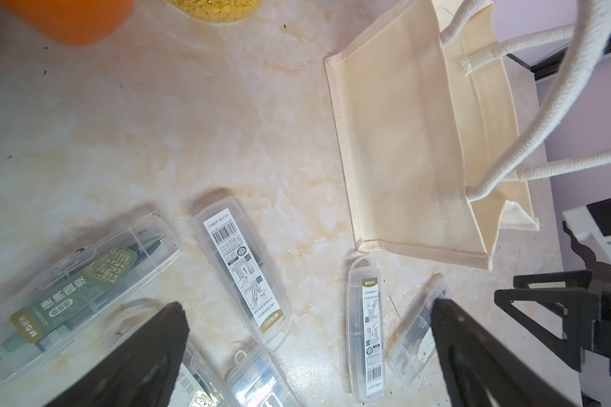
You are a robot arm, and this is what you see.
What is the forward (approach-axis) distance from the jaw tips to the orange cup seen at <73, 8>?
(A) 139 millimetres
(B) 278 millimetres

A

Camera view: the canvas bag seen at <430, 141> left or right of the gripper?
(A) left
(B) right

B

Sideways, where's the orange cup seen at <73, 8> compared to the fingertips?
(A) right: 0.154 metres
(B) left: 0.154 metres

B

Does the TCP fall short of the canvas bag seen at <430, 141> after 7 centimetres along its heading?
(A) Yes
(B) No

A

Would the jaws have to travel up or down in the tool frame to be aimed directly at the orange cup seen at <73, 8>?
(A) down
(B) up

B

